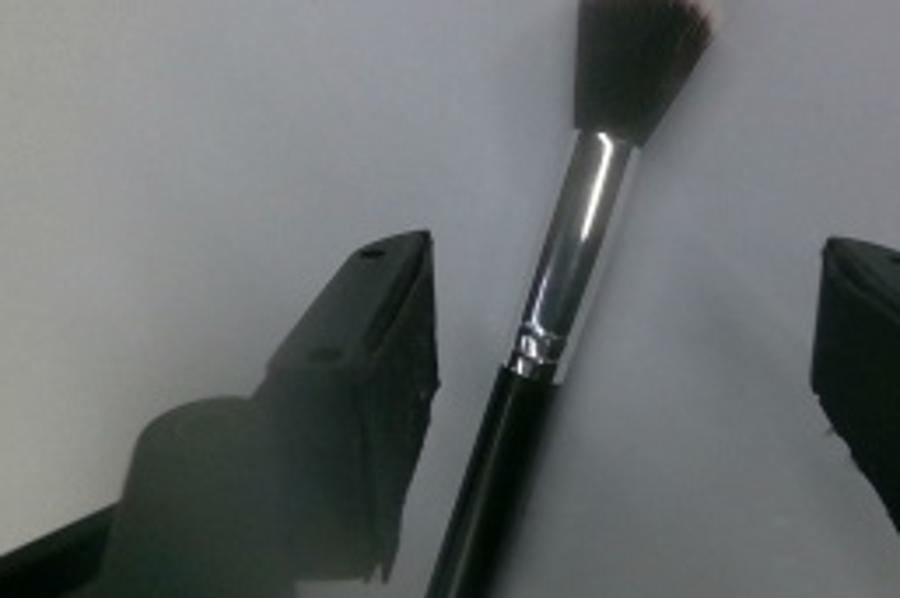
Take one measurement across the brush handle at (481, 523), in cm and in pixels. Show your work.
Actual span ≈ 1.1 cm
Edge pixels: (452, 514), (508, 532)
Span in pixels = √((508 - 452)² + (532 - 514)²) = 59 px
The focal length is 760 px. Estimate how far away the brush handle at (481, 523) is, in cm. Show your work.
Depth = focal length · actual span / span in pixels = 760 · 1.1 / 59 = 14.2 cm
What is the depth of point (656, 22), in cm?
12.2
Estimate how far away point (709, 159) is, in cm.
14.8
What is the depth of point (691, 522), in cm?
14.7
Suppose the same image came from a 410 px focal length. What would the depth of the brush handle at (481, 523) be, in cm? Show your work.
Depth = focal length · actual span / span in pixels = 410 · 1.1 / 59 = 7.6 cm
